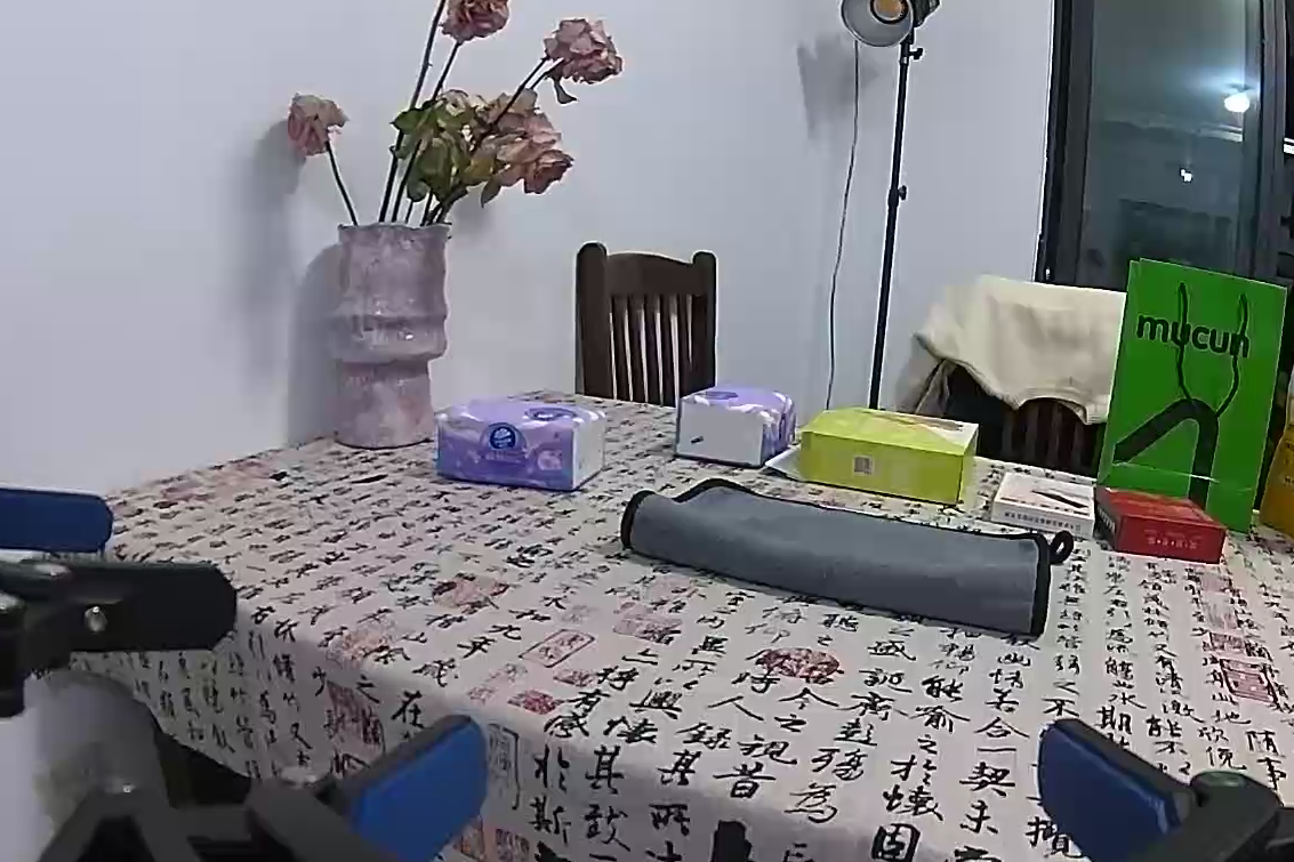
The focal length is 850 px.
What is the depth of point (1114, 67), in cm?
202.3
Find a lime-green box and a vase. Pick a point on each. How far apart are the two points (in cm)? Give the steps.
Lime-green box: pixel (906, 456), depth ≈ 81.0 cm
Vase: pixel (392, 270), depth ≈ 78.6 cm
Gap across the image ≈ 55.6 cm
Depth gap = 81.0 − 78.6 = 2.4 cm
Straight-line distance = √(gap across the image² + depth gap²) = √(55.6² + 2.4²) = 55.7 cm
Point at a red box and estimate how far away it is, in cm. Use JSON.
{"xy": [1140, 522], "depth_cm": 70.2}
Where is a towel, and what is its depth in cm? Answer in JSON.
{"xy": [1026, 341], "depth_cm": 166.3}
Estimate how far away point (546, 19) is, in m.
1.070
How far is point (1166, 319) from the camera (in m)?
0.799
